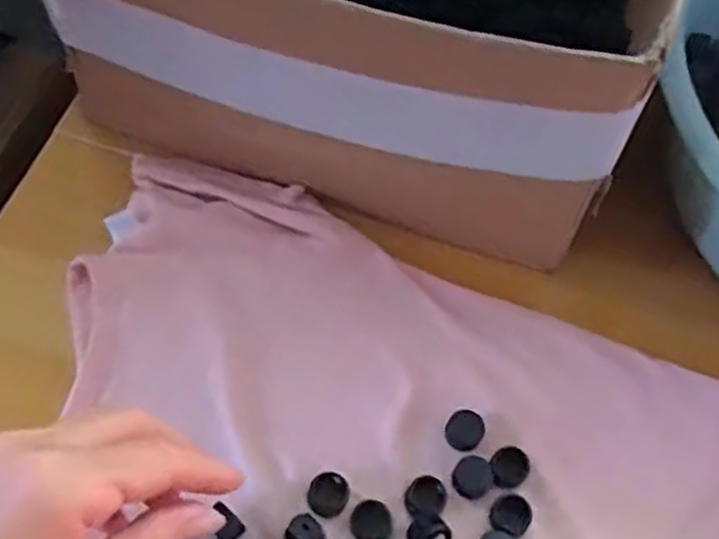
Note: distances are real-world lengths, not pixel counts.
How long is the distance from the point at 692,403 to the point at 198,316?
0.24 metres

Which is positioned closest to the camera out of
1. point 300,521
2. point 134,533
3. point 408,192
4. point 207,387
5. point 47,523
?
point 47,523

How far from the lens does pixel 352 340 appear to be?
1.205 feet

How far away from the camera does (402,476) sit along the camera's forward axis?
1.106ft

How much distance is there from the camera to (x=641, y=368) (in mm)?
364

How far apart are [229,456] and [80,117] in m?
0.21

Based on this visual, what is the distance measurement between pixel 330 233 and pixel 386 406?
0.303ft

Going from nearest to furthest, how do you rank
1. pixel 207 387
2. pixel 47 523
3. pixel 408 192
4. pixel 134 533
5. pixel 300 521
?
pixel 47 523, pixel 134 533, pixel 300 521, pixel 207 387, pixel 408 192

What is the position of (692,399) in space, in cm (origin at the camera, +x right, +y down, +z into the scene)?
(15.8, 6.2, 35.9)

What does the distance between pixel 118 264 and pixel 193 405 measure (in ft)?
0.26

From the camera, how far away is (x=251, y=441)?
34.1 cm

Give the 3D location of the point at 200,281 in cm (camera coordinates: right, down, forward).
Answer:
(-7.7, 0.6, 37.4)

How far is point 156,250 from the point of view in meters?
0.38

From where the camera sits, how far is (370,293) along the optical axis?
37.6 centimetres

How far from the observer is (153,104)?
429mm

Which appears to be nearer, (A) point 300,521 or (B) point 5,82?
(A) point 300,521

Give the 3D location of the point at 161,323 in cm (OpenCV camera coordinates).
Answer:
(-9.3, 2.5, 36.6)

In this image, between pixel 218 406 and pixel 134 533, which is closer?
pixel 134 533

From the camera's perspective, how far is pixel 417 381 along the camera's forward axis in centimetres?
35.8

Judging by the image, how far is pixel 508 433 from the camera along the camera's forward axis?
0.35 m

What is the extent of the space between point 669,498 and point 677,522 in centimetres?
1.0

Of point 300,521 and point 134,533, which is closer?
point 134,533

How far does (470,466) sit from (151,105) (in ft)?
0.85
